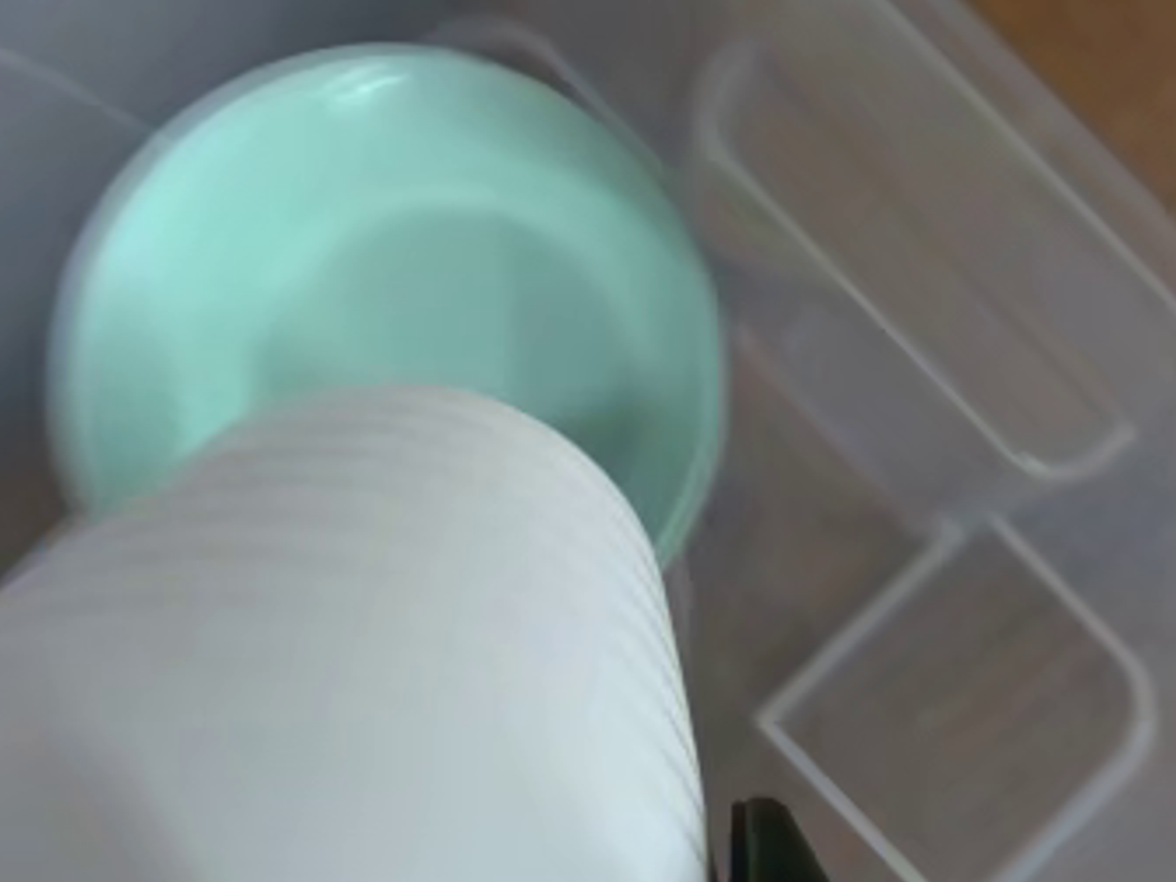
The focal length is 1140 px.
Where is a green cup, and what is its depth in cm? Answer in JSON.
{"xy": [386, 281], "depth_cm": 25.4}
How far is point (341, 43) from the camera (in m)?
0.284
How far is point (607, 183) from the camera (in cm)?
22.8
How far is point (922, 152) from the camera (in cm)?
28.4
